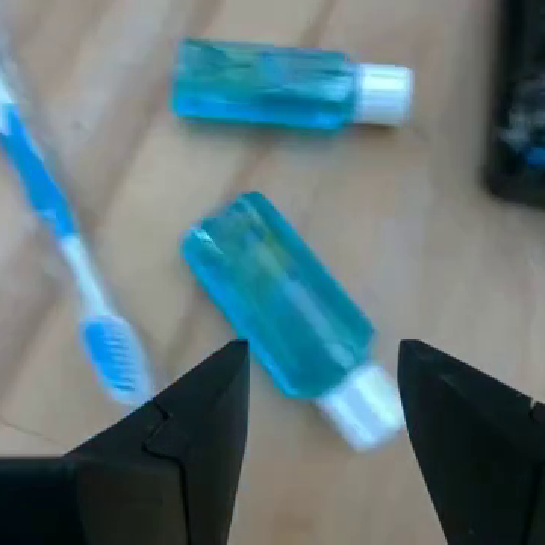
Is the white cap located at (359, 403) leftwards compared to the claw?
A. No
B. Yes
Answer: A
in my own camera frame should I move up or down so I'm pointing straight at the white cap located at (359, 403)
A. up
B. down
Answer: B
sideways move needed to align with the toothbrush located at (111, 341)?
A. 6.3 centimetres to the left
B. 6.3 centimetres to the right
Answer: A
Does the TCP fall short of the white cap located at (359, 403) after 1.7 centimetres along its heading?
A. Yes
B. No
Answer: A
